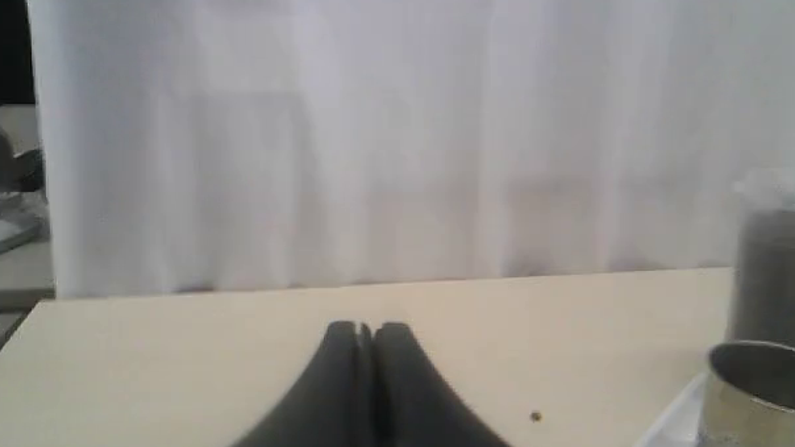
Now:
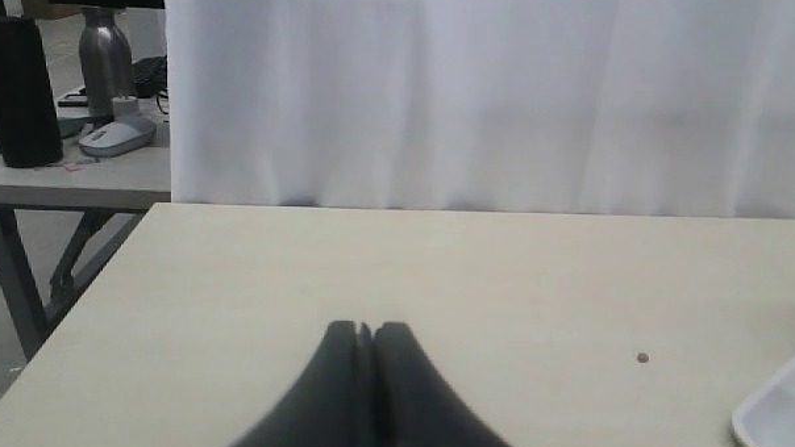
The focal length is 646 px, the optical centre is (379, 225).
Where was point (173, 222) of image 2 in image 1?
[59, 319]
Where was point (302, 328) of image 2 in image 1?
[197, 424]
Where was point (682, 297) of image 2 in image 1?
[569, 353]
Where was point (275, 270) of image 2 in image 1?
[169, 364]
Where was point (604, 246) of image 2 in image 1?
[496, 309]
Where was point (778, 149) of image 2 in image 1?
[640, 207]
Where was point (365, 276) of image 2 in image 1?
[264, 362]
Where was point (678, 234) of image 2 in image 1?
[562, 292]
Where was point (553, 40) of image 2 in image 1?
[429, 120]
